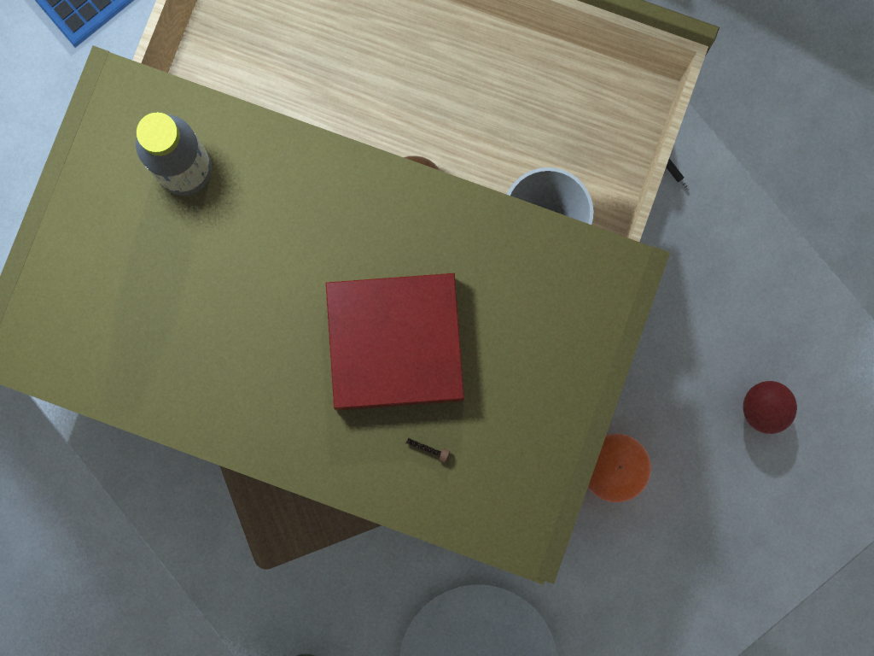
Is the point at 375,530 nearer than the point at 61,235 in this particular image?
No

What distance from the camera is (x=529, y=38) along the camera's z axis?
1.383 m

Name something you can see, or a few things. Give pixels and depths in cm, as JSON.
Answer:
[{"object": "bolt", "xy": [429, 449], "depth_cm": 120.2}, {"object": "plug", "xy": [676, 173], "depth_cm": 164.9}]

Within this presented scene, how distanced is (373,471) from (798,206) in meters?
1.327

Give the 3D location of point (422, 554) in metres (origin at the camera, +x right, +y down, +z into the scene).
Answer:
(-0.016, 0.244, 1.610)

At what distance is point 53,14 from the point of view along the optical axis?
1664mm

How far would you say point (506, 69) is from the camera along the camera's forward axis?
1379 mm

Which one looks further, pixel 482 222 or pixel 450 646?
pixel 450 646

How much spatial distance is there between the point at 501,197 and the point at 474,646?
0.575 m

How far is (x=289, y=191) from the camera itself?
1.234 meters

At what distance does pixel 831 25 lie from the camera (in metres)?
2.375

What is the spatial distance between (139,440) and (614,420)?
516mm

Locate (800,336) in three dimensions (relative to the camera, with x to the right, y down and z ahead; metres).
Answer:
(0.397, 0.009, 1.637)

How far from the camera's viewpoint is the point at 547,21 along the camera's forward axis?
1348mm

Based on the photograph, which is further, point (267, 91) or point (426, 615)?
point (426, 615)

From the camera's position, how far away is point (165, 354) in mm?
1219

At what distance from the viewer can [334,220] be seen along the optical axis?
1.231 metres

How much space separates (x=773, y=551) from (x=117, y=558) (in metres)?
1.087
